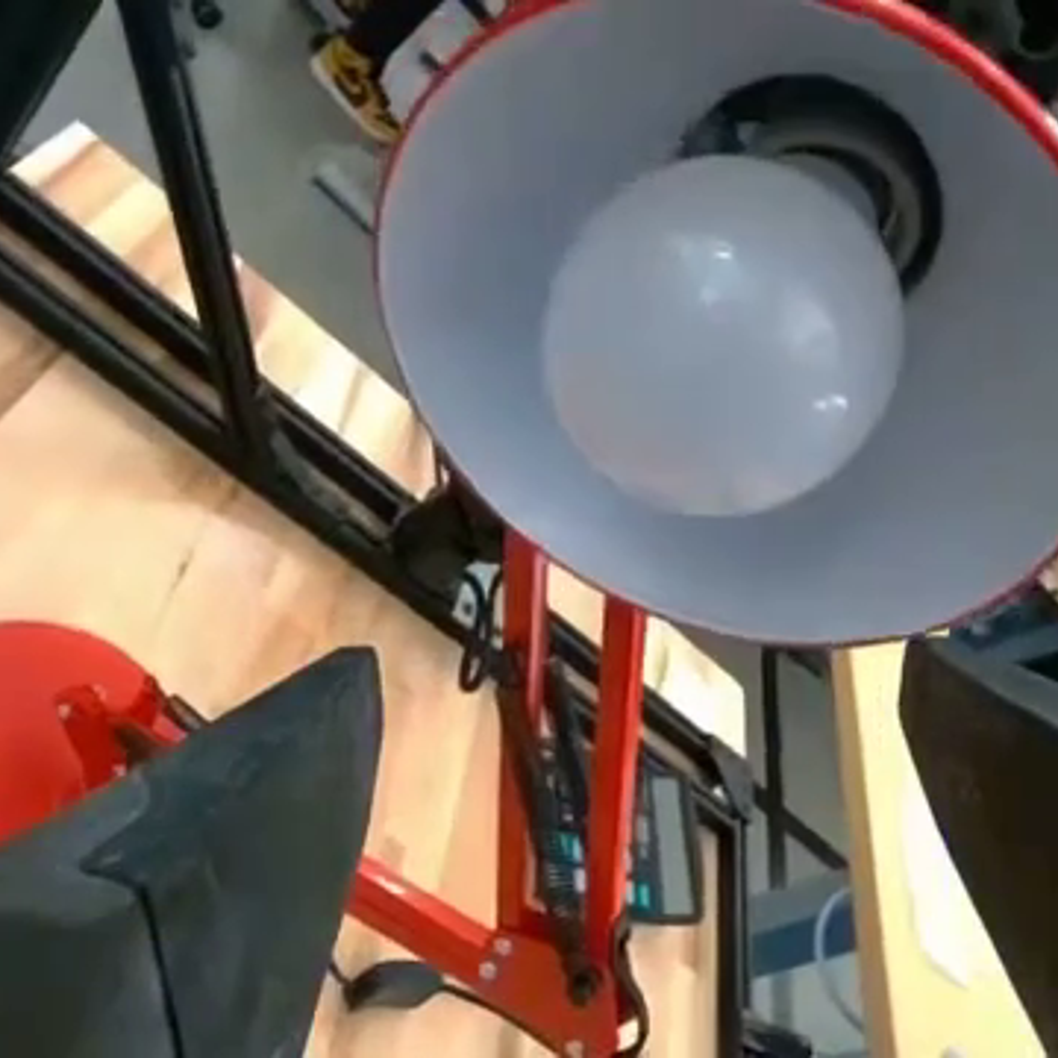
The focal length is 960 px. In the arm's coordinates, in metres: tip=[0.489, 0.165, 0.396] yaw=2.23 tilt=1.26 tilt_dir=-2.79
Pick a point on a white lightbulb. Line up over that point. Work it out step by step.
White lightbulb: pixel (727, 324)
Where the gripper would land: left of the picture
Gap right in the picture ≈ 0.007 m
Gap up in the picture ≈ 0.063 m
Picture right, in the arm's axes = (cos(yaw), sin(yaw)) = (cos(2.23), sin(2.23)) = (-0.612, 0.790)
Picture up, in the arm's axes = (-sin(yaw), cos(yaw)) = (-0.790, -0.612)
Move = gap right × picture right + gap up × picture up = 0.007 × (-0.612, 0.790) + 0.063 × (-0.790, -0.612) = (-0.054, -0.033) m
Target = tip + move = (0.489, 0.165) + (-0.054, -0.033) = (0.435, 0.132) m
Length of the move = √((-0.054)² + (-0.033)²) = 0.063 m
Lined up before moving (within 0.02 m)? 0.063 ≥ 0.02, so no
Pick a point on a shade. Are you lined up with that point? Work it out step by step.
Shade: pixel (489, 442)
Where the gripper would land: left of the picture
Gap right in the picture ≈ 0.010 m
Gap up in the picture ≈ 0.087 m
Picture right, in the arm's axes = (cos(yaw), sin(yaw)) = (cos(2.23), sin(2.23)) = (-0.612, 0.790)
Picture up, in the arm's axes = (-sin(yaw), cos(yaw)) = (-0.790, -0.612)
Move = gap right × picture right + gap up × picture up = 0.010 × (-0.612, 0.790) + 0.087 × (-0.790, -0.612) = (-0.075, -0.045) m
Target = tip + move = (0.489, 0.165) + (-0.075, -0.045) = (0.414, 0.120) m
Length of the move = √((-0.075)² + (-0.045)²) = 0.087 m
Lined up (within 0.02 m)? 0.087 ≥ 0.02, so no
